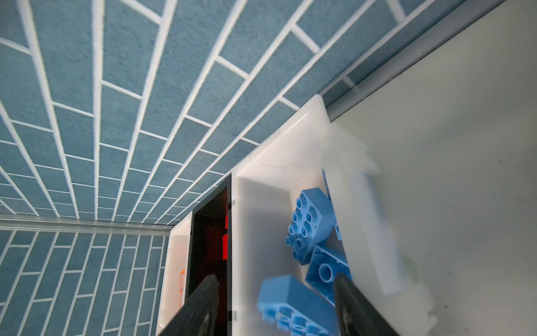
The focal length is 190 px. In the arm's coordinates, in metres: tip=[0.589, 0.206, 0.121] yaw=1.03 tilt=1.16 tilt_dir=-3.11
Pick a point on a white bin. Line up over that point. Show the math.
White bin: pixel (275, 163)
Spot straight below the gripper: (370, 276)
Gap right in the image ≈ -0.043 m
Gap up in the image ≈ 0.092 m
Image right, in the arm's axes = (cos(yaw), sin(yaw)) = (cos(1.03), sin(1.03)) = (0.515, 0.857)
Image up, in the arm's axes = (-sin(yaw), cos(yaw)) = (-0.857, 0.515)
Move = gap right × image right + gap up × image up = -0.043 × (0.515, 0.857) + 0.092 × (-0.857, 0.515) = (-0.101, 0.011) m
New position = tip + move = (0.589, 0.206) + (-0.101, 0.011) = (0.488, 0.217) m
Length of the move = √((-0.101)² + 0.011²) = 0.102 m
Lined up to begin with (within 0.02 m)? 0.102 ≥ 0.02, so no
